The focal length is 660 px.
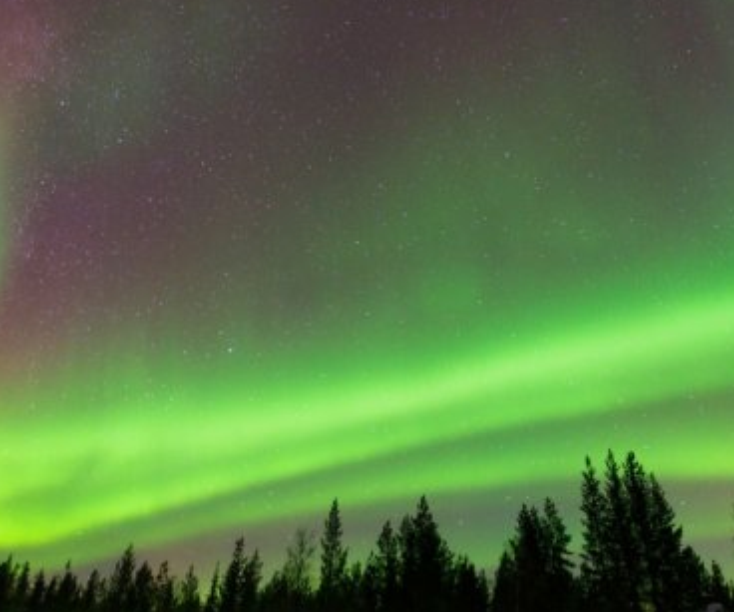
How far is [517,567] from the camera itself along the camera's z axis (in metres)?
82.3

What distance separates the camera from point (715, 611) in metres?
71.4

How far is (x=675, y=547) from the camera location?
229ft

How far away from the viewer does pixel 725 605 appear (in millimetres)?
67956
